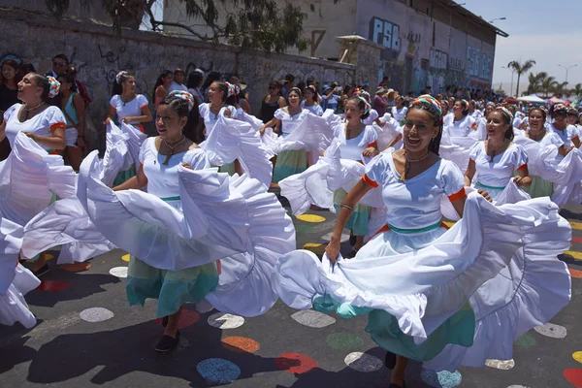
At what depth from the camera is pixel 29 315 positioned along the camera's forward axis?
155 inches

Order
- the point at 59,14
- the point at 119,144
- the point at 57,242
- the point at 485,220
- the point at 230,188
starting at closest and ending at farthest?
the point at 485,220
the point at 230,188
the point at 57,242
the point at 119,144
the point at 59,14

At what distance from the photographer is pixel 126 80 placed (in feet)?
25.5

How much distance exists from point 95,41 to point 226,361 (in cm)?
988

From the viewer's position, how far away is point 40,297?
498 centimetres

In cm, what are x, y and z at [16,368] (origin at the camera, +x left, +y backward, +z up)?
(171, -379, -109)

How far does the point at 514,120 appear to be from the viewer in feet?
46.1

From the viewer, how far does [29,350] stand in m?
4.04

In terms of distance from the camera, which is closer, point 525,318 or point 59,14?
point 525,318

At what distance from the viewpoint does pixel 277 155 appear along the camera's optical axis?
31.9 feet

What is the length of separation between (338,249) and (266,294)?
2.63ft

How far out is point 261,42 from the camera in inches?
677

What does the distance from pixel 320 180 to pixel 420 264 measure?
348 centimetres

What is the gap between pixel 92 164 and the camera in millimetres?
3762

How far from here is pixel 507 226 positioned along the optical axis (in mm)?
3166

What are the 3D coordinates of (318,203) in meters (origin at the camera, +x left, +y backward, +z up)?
(-0.31, -6.82, -0.10)

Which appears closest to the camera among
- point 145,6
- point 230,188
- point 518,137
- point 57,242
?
point 230,188

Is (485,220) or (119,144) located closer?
(485,220)

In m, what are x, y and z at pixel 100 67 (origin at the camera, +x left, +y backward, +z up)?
(3.89, -12.38, 2.58)

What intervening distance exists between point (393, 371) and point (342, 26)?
27586mm

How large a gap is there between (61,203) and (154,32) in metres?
9.63

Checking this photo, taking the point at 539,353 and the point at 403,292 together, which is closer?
the point at 403,292

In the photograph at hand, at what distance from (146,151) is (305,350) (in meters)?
1.80
